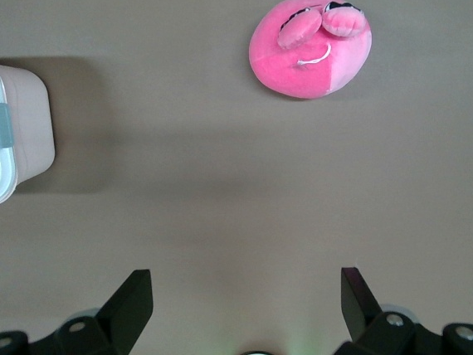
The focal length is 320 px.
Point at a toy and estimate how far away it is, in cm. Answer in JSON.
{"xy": [310, 44], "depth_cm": 42.8}
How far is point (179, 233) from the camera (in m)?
0.648
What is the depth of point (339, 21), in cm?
39.0
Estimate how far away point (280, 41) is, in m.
0.407
